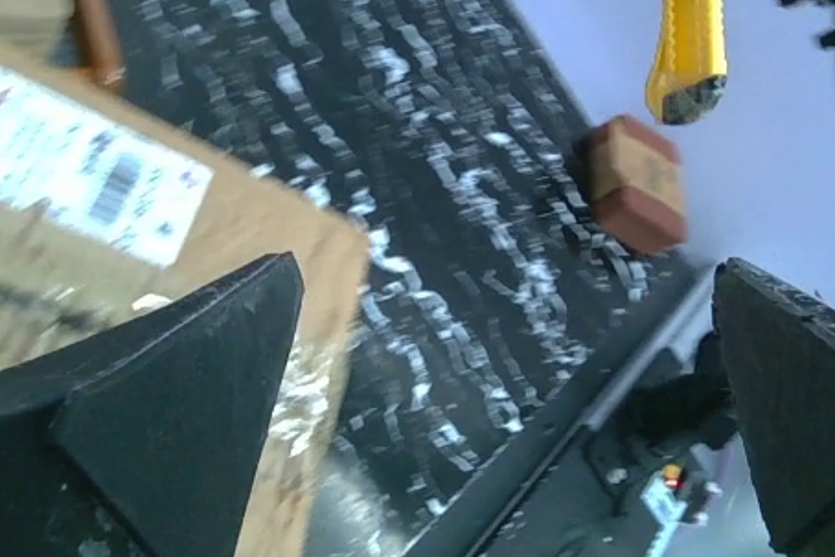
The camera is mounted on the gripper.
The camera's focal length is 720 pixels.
(1) To centre the box at (68, 201) in the next shot, should the wrist yaw left or right?
Solution: Left
(2) Would the centre of the photo get closer to the label at (6, 140) if the label at (6, 140) were nudged slightly leftward?
Solution: No
(3) Suppose the label at (6, 140) were carried across to the other side of the gripper. Would the gripper then be to the right of it, as the camera sees it?
Solution: No
